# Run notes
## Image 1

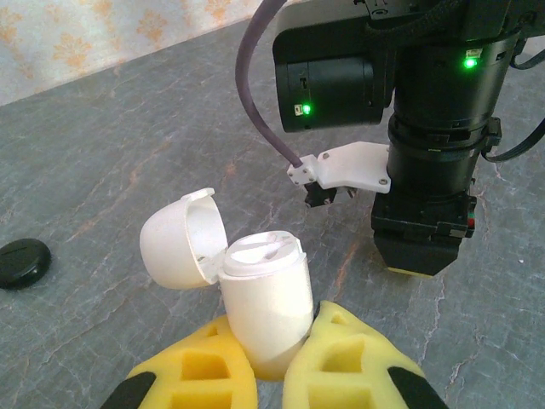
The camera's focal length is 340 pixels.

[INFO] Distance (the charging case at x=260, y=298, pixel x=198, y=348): 1.7 centimeters
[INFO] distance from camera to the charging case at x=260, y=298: 6.9 centimeters
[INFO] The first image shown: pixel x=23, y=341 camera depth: 26.9 centimeters
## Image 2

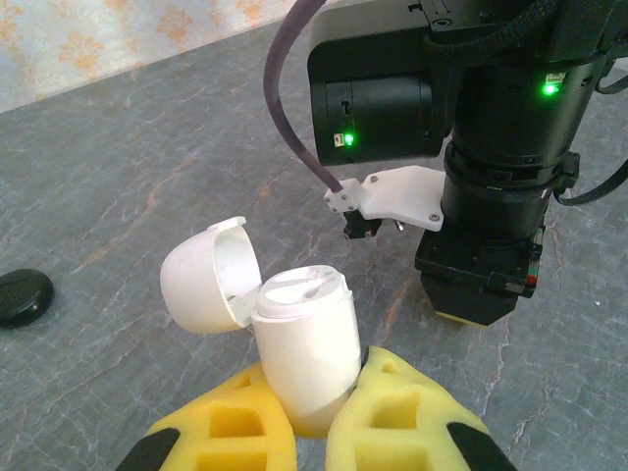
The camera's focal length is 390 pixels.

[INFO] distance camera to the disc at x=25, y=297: 29.2 centimeters
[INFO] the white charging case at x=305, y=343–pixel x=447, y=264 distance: 17.1 centimeters
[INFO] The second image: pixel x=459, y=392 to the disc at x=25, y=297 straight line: 32.8 centimeters
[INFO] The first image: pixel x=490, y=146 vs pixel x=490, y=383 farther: pixel x=490, y=383
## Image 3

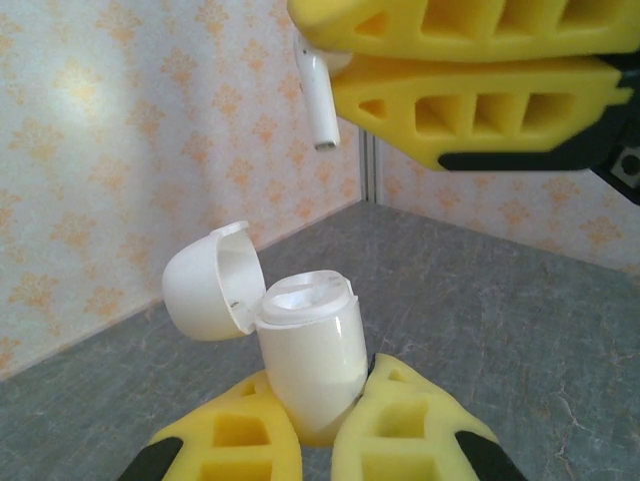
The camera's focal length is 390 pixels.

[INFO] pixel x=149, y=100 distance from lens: 57.2 centimeters
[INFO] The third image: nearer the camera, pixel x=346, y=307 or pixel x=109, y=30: pixel x=346, y=307
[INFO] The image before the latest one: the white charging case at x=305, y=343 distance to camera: 6.9 centimeters
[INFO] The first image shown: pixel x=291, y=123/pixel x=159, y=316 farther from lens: pixel x=159, y=316
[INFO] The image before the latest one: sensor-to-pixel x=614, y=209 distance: 37.7 centimeters
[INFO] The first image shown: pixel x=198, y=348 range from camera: 7.0 centimeters
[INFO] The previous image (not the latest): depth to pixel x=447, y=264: 22.0 centimeters
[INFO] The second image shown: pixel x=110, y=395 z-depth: 26.3 centimeters
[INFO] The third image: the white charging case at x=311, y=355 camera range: 6.9 centimeters
